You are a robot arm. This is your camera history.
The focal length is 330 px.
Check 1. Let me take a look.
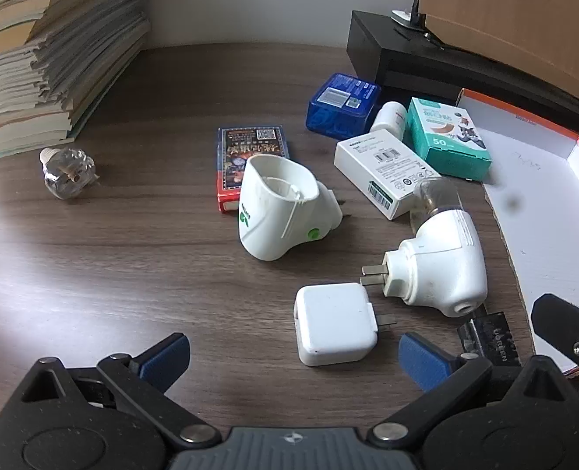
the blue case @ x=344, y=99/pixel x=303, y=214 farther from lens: The blue case @ x=344, y=99
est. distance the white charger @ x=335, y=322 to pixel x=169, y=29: 0.55 m
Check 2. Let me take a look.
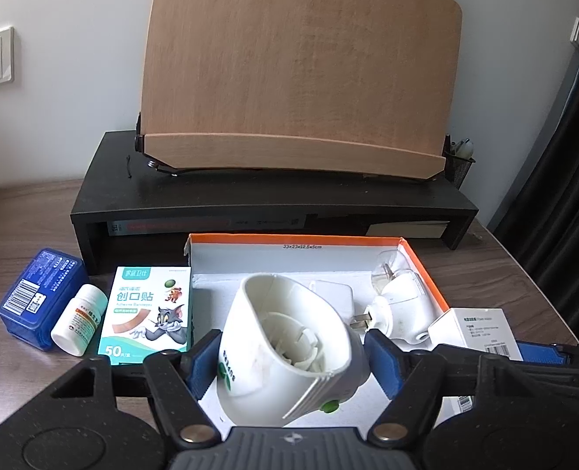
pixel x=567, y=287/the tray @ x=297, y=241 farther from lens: Pixel x=567, y=287
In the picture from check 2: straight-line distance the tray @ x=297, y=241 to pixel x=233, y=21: 0.24 m
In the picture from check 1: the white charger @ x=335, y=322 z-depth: 0.17 m
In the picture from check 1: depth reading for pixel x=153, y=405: 0.07 m
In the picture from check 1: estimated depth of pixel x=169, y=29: 0.46 m
